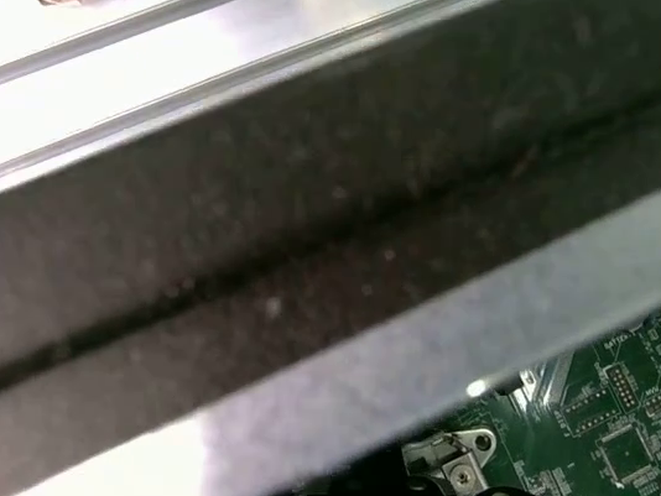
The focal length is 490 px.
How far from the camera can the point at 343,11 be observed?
0.213 m

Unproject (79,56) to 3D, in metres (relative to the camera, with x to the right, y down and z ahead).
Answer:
(-0.104, -0.080, 0.205)

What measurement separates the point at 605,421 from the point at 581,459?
1.6 cm

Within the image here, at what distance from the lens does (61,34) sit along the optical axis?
20.5 centimetres

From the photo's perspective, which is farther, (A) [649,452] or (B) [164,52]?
(B) [164,52]

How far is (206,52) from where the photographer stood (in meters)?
0.208

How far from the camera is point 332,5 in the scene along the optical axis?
0.213 metres

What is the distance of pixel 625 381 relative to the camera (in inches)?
6.81

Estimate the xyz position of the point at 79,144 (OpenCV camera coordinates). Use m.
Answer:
(-0.101, -0.042, 0.200)

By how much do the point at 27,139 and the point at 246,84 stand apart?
0.299 feet

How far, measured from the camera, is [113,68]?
20.5cm

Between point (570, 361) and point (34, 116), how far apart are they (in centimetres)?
22.9

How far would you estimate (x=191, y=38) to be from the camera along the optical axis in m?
0.208

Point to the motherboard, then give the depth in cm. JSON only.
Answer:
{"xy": [639, 445], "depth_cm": 16.9}

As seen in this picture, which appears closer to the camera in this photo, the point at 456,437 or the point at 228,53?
the point at 456,437

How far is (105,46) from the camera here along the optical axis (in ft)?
0.676

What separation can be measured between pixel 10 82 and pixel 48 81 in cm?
1.5
